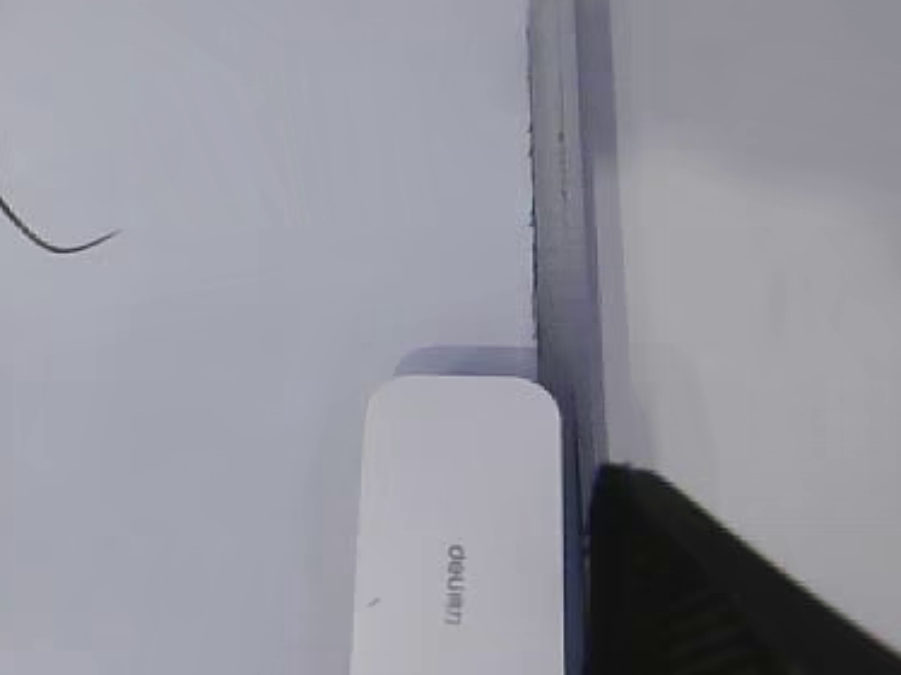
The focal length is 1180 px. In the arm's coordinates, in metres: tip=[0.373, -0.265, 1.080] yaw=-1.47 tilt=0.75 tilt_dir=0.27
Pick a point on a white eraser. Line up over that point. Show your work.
White eraser: at (461, 596)
Where the gripper would land: (388, 631)
Offset right in the image ≈ 0.022 m
Offset up in the image ≈ 0.009 m
Image right, in the arm's axes = (cos(yaw), sin(yaw)) = (cos(-1.47), sin(-1.47)) = (0.101, -0.995)
Image up, in the arm's axes = (-sin(yaw), cos(yaw)) = (0.995, 0.101)
Move = offset right × image right + offset up × image up = 0.022 × (0.101, -0.995) + 0.009 × (0.995, 0.101) = (0.011, -0.021) m
Goal = tip + move = (0.373, -0.265) + (0.011, -0.021) = (0.384, -0.286) m
Distance to move = √(0.011² + (-0.021)²) = 0.024 m
Lined up before the move (within 0.02 m)? 0.024 ≥ 0.02, so no
